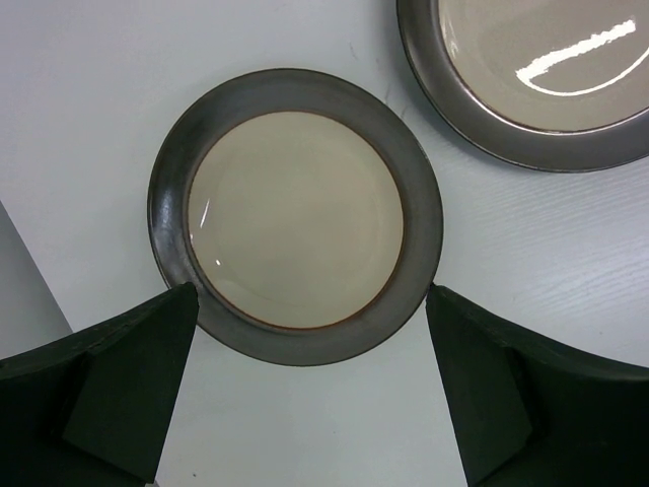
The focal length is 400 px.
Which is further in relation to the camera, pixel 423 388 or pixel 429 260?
pixel 423 388

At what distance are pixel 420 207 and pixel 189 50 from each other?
0.209 meters

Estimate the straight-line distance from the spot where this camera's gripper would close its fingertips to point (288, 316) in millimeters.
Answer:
191

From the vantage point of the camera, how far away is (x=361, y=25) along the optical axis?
0.908 ft

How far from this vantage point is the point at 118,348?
9.3 cm

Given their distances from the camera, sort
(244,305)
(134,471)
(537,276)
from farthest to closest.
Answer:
(244,305)
(537,276)
(134,471)

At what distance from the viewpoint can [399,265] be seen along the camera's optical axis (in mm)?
299

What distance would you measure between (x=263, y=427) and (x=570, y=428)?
0.357 meters

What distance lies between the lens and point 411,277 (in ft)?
0.966

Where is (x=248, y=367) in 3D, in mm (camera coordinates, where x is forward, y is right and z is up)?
(359, -72, -112)

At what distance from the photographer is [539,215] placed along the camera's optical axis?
29.0cm

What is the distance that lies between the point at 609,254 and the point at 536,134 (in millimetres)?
110

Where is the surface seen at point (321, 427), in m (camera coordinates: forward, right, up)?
(0.363, -0.006, -0.169)

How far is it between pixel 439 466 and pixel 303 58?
36.2cm

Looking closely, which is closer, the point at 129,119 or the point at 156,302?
the point at 156,302

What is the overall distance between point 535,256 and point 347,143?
0.542 feet

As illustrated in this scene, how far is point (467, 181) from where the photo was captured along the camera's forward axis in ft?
0.957

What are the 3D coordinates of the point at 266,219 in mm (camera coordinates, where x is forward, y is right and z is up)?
(320, -50, 19)

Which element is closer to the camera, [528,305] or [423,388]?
[528,305]

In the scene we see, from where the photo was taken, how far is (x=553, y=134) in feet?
0.849

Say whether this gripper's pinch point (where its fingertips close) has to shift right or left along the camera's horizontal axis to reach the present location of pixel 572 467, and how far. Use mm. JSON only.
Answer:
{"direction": "right", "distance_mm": 48}

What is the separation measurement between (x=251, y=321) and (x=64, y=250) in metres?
0.186

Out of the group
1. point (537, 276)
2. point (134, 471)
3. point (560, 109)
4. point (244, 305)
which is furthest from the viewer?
point (244, 305)

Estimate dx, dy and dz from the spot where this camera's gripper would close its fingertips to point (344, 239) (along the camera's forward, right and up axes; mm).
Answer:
(167, 19, 22)

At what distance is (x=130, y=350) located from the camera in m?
0.100

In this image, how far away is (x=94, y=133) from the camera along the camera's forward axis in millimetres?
324

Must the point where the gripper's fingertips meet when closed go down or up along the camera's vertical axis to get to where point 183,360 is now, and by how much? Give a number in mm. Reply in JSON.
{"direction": "down", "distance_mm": 22}
